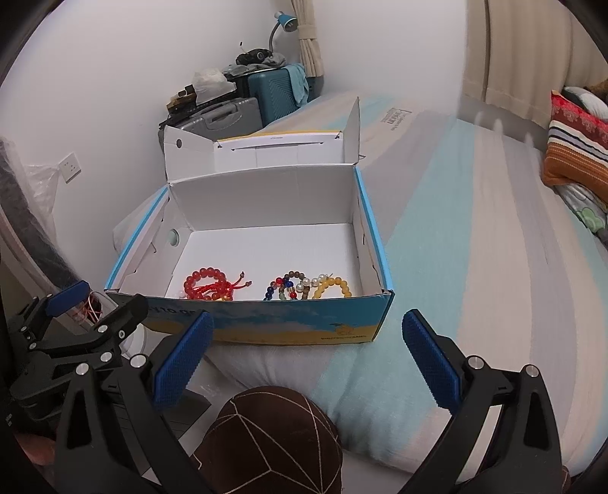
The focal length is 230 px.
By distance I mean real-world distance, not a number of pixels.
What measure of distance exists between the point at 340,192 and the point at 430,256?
0.608ft

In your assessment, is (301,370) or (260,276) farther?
(260,276)

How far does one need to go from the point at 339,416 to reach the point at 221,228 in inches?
14.98

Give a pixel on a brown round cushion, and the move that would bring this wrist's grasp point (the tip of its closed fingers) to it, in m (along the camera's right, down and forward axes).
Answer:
(265, 437), offset (-0.047, 0.156, 0.048)

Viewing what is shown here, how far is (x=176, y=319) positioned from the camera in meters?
0.234

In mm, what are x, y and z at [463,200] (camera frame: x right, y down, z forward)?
(369, -114, 474)

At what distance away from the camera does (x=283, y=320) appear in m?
0.219

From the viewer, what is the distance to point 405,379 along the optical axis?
0.234m

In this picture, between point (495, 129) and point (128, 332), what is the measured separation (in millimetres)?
1469

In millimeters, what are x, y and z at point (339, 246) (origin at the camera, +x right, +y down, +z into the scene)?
(48, -3, 387)

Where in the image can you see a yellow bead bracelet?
[332,289]

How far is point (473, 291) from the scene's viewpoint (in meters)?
0.299

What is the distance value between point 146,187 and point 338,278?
1023 mm

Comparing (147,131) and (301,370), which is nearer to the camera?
(301,370)

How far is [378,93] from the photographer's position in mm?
1078

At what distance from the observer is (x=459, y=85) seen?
789 mm

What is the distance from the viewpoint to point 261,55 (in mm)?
885

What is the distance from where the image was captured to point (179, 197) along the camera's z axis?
1.248 ft

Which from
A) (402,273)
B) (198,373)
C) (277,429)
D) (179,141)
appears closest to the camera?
(277,429)

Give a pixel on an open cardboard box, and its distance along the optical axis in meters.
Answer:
(296,323), 0.224 meters

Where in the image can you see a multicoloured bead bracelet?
(284, 286)
